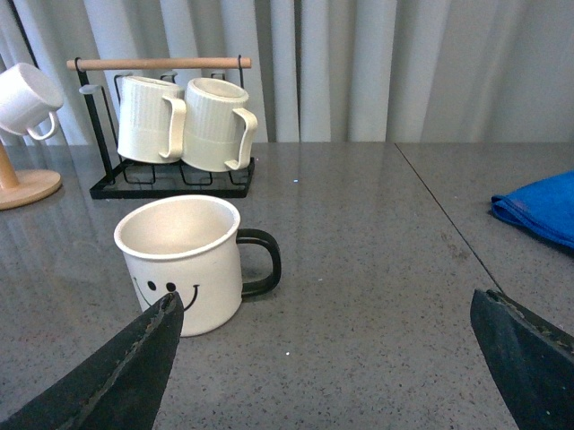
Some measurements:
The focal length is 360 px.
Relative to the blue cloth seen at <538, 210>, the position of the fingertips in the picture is lower.
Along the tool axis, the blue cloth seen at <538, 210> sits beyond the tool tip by 30.0 cm.
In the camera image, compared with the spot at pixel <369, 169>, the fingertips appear lower.
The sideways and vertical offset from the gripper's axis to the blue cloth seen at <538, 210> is 29.4 cm to the right and 13.5 cm down.
